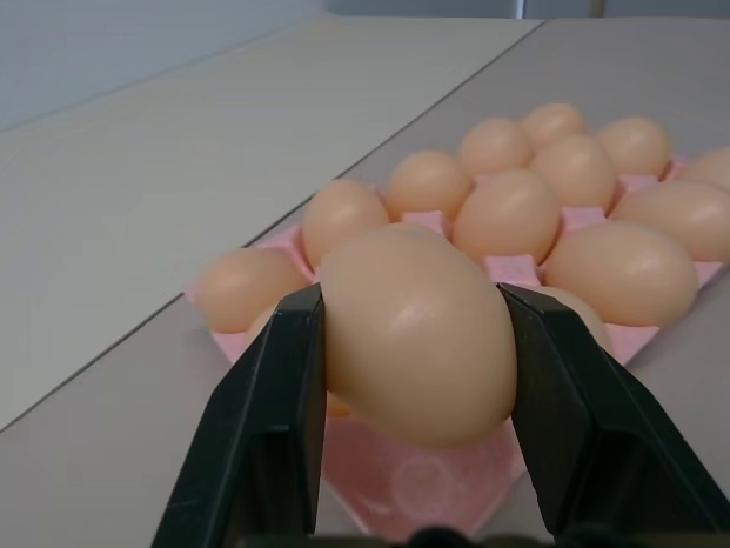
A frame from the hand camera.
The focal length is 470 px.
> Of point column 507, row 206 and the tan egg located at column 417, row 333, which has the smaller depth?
tan egg located at column 417, row 333
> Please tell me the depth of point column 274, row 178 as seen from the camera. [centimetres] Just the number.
32.1
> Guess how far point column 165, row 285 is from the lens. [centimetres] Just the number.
23.7
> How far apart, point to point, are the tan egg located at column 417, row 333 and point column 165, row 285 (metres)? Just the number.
0.191
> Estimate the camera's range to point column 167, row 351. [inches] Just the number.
7.9
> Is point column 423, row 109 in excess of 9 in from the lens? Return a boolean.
true
